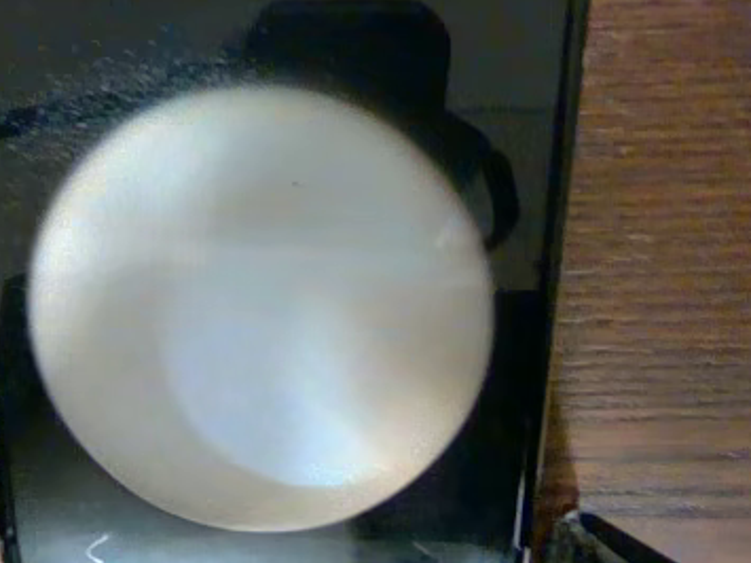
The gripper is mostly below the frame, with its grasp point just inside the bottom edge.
Input: how far to strafe and how far to raise or lower to aim at the phone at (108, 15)
Output: left by 1.9 centimeters, then up by 6.7 centimeters
Input: What is the forward (approach-axis) distance from the jaw tips to the phone?
Output: 1.7 centimeters
